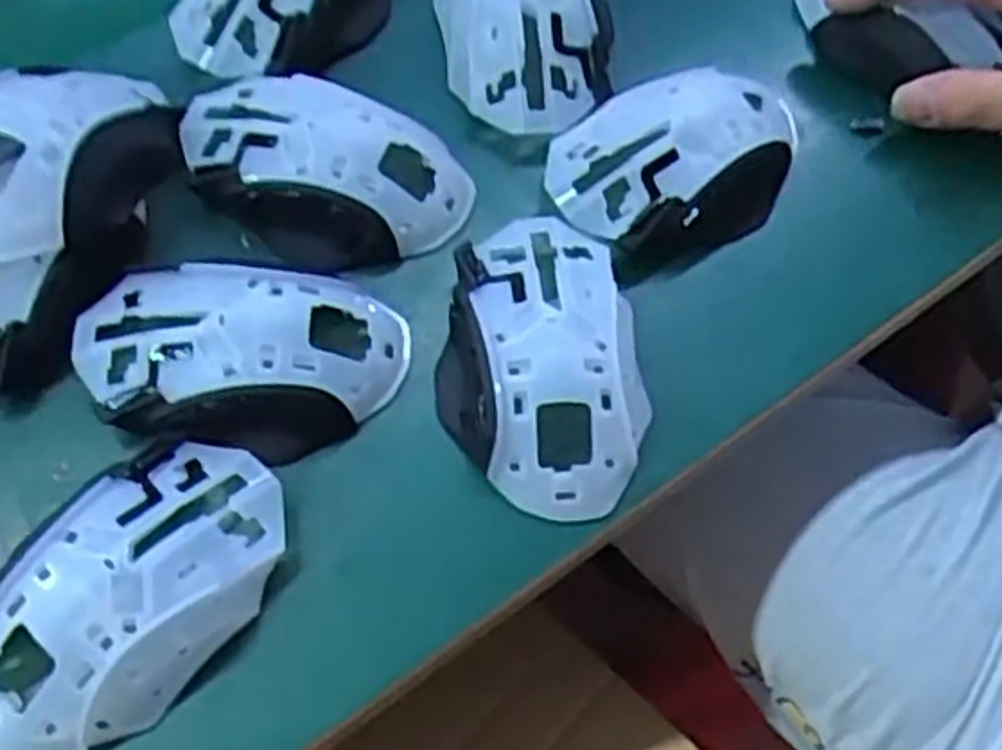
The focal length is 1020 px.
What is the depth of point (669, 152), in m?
0.402
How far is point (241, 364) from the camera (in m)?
0.358
